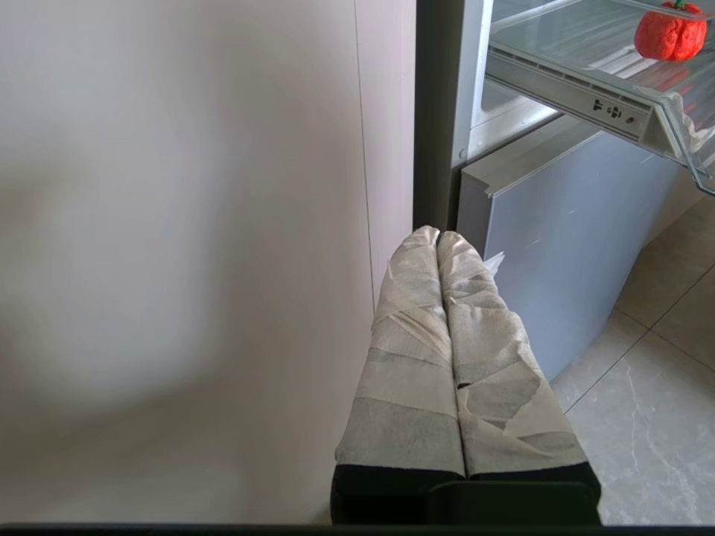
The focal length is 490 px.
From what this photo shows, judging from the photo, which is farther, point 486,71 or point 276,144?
point 486,71

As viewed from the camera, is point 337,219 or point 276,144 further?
point 337,219

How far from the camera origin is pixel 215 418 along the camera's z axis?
56.6 cm

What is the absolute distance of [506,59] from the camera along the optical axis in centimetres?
50.4

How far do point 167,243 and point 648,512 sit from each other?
3.826 feet

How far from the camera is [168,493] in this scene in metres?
0.59

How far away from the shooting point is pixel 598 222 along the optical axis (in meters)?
0.78

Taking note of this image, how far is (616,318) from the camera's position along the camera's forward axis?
1381 millimetres

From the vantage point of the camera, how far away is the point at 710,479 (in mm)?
1060

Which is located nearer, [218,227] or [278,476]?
[218,227]

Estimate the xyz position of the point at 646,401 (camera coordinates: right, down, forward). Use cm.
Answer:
(74.9, 34.7, 120.2)

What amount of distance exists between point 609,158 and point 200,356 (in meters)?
0.59

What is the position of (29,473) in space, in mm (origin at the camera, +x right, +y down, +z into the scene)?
(-286, 180, 444)

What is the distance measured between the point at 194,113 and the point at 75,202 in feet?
0.32

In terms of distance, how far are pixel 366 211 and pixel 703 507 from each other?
43.00 inches

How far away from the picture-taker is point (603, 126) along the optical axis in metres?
0.46

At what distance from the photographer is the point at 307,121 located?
413 mm

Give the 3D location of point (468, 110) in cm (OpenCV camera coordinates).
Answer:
(12.0, -16.9, 51.6)

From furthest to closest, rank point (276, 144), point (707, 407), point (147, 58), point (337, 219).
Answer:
point (707, 407) → point (337, 219) → point (276, 144) → point (147, 58)

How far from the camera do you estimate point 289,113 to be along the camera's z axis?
398mm

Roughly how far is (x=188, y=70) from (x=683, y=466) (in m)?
1.31

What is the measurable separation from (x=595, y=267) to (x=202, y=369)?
2.436 ft

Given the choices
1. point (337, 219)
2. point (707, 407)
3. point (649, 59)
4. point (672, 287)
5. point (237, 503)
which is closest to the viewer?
point (337, 219)
